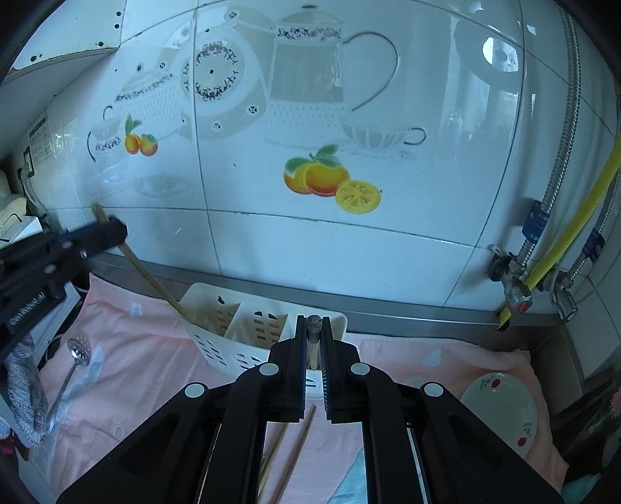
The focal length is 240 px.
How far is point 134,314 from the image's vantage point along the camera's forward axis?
1.231 feet

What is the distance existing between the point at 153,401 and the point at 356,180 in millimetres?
419

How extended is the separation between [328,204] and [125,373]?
16.77 inches

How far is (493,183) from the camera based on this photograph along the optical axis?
18.6 cm

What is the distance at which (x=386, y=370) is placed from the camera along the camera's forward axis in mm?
345

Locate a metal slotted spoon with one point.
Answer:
(78, 360)

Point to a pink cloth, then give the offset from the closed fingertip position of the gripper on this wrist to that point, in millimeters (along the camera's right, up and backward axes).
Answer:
(135, 349), offset (-317, -119, -200)

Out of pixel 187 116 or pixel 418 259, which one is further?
pixel 418 259

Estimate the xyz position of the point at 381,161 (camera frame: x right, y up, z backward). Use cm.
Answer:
(6.7, 9.6, -20.3)

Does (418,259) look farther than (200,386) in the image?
Yes

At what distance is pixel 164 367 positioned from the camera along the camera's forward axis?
318 mm

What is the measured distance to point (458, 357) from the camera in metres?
0.307

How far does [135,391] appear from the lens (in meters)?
0.272

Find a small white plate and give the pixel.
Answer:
(500,407)

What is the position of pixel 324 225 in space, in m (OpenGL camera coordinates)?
(0.016, 0.042, -0.259)

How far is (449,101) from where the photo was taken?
0.150 meters

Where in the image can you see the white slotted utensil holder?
(232, 333)

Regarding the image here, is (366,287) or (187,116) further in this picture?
(366,287)

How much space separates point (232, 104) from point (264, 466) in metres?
0.422

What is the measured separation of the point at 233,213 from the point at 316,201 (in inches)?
3.97

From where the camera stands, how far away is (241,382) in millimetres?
71
